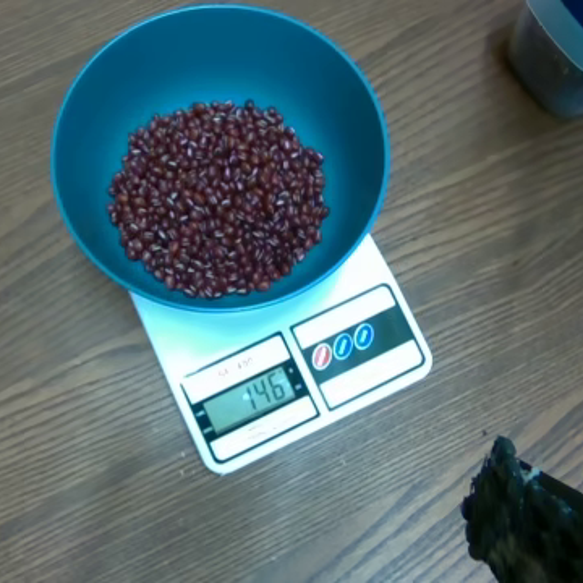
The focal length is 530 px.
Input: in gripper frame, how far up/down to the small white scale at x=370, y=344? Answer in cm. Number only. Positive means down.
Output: 10
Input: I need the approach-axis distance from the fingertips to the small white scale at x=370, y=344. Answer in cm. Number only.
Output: 21
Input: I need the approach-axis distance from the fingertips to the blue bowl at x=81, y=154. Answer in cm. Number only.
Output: 22
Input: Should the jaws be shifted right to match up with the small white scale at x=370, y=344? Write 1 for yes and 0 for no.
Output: 1
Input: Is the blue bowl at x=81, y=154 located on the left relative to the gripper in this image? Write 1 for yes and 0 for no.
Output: 1
